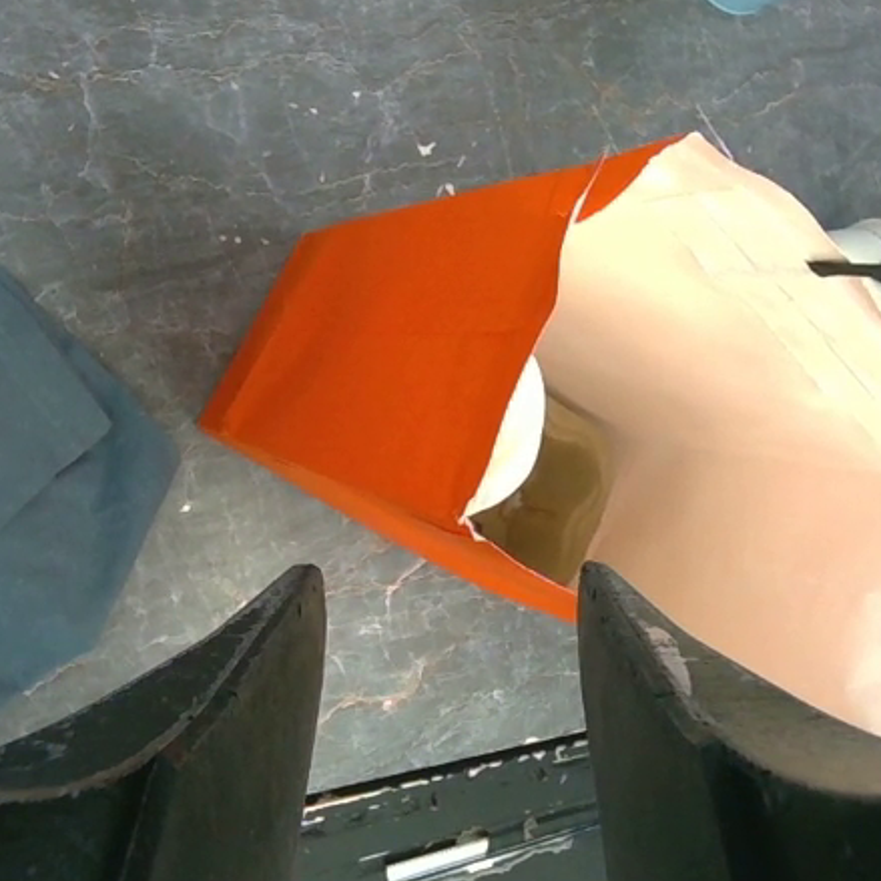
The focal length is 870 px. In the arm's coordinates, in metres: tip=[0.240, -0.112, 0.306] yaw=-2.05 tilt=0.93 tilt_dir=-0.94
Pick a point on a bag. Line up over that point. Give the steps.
Bag: pixel (803, 506)
Going straight down, the gripper lands at: (130, 466)
Gap right in the picture ≈ 0.241 m
Gap up in the picture ≈ -0.017 m
Picture right, in the arm's axes = (cos(yaw), sin(yaw)) = (cos(-2.05), sin(-2.05)) = (-0.461, -0.887)
Picture up, in the arm's axes = (-sin(yaw), cos(yaw)) = (0.887, -0.461)
Move = gap right * picture right + gap up * picture up = 0.241 * (-0.461, -0.887) + (-0.017) * (0.887, -0.461) = (-0.126, -0.206) m
Goal = tip + move = (0.240, -0.112) + (-0.126, -0.206) = (0.114, -0.318) m
Distance to move = sqrt((-0.126)^2 + (-0.206)^2) = 0.241 m
Lined up to begin with (within 0.02 m)? 0.241 >= 0.02, so no
